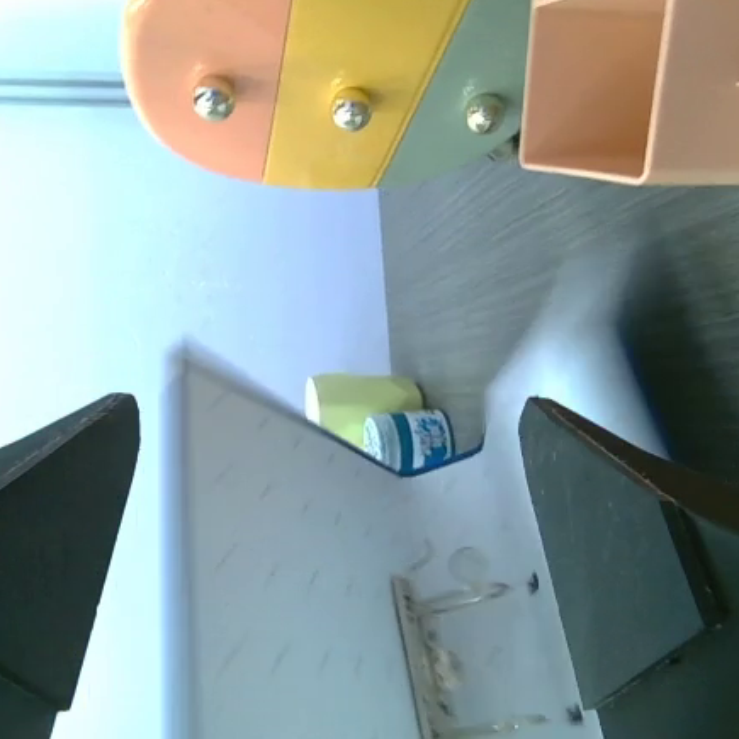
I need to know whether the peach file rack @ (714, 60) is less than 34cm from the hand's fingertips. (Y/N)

Y

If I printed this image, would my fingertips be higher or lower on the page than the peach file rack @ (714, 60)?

lower

